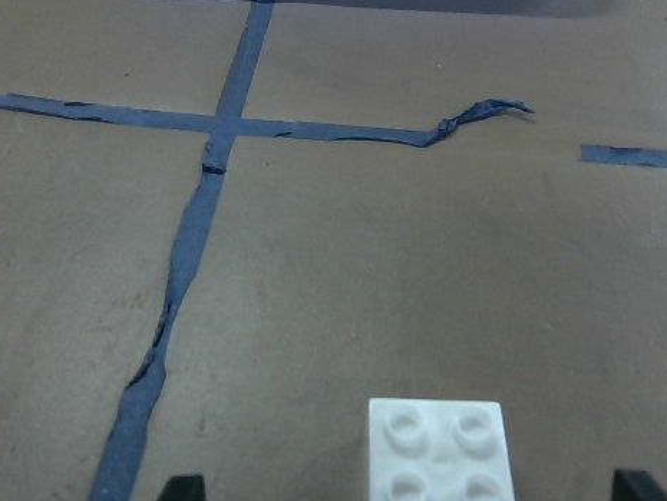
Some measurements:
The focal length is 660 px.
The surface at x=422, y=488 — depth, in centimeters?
That's 14.1 centimeters.
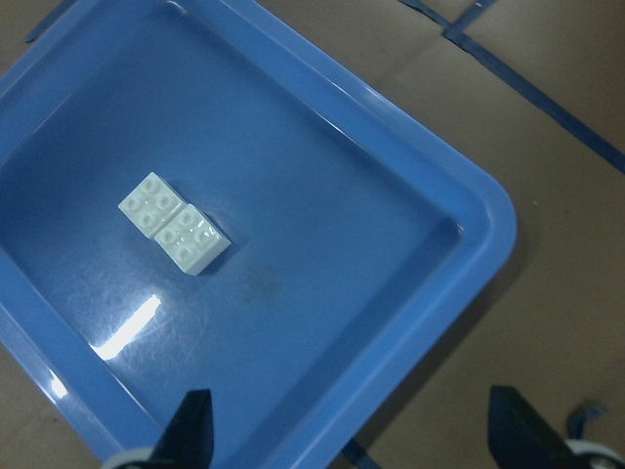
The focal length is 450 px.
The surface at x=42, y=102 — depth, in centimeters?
That's 33.6 centimeters.
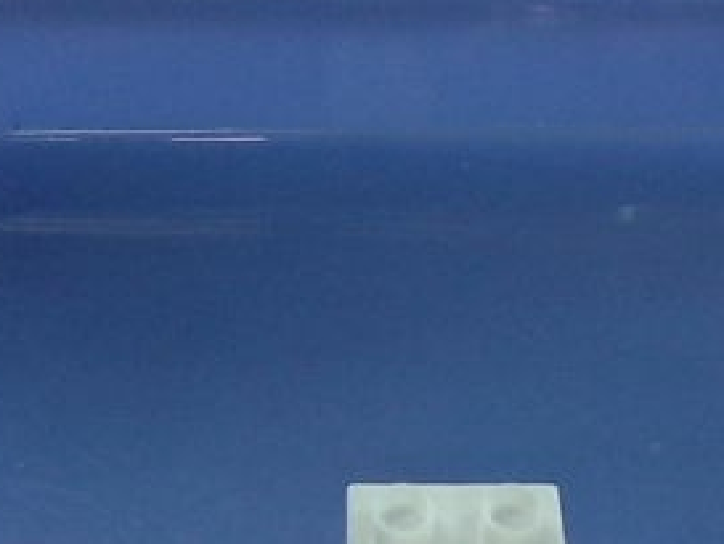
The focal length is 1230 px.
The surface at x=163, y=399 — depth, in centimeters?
That's 22.1 centimeters.
